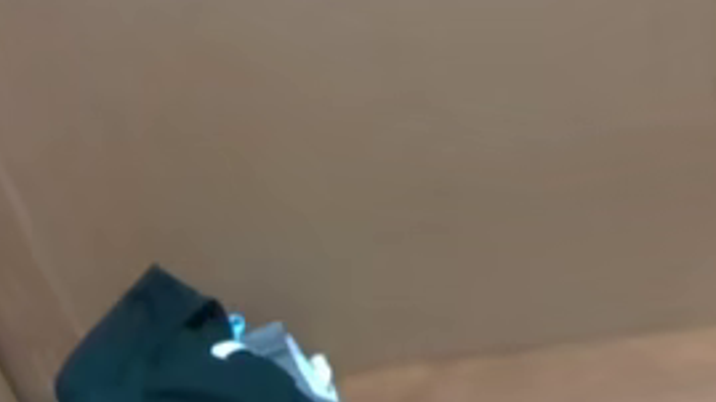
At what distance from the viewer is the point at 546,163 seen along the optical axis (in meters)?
0.905

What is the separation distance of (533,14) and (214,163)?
0.366 meters

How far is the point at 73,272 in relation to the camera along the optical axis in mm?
1039

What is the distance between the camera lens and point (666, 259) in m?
0.931

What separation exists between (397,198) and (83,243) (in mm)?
345

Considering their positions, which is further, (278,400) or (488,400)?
(488,400)

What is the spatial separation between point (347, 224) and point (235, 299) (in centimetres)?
16.2

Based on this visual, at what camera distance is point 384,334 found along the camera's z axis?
3.349ft

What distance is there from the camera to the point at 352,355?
3.404ft

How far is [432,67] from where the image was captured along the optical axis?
87.8 cm

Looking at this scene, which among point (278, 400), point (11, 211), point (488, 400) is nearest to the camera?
point (278, 400)

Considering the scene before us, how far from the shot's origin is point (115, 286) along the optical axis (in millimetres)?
1039

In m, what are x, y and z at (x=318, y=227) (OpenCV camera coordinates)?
(-0.038, 0.029, 0.972)

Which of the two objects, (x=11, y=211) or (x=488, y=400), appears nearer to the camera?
(x=488, y=400)

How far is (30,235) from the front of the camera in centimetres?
102.6

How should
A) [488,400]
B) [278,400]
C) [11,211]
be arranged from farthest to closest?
[11,211]
[488,400]
[278,400]

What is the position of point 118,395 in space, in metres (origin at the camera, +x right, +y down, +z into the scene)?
(-0.199, 0.168, 0.798)

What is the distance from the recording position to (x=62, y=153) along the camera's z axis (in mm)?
976

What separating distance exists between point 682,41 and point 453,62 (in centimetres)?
23.2

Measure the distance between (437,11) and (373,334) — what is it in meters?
0.383

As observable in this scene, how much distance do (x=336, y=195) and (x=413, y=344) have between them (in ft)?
0.674

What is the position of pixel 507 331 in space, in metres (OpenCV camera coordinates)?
(0.174, 0.152, 0.997)
